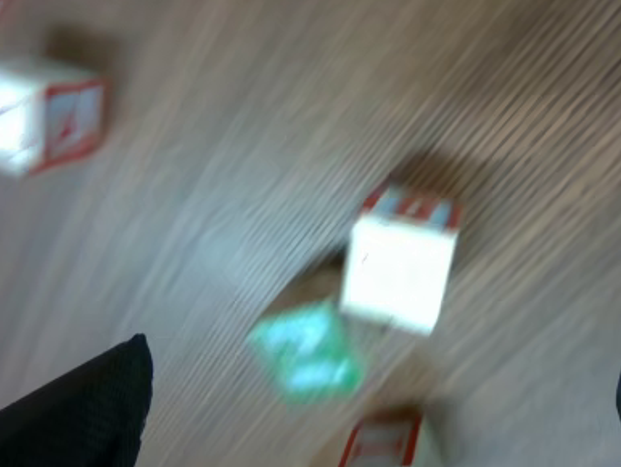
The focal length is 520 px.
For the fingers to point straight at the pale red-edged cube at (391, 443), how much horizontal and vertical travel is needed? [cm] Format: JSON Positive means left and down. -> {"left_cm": -0.2, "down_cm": 9.4}
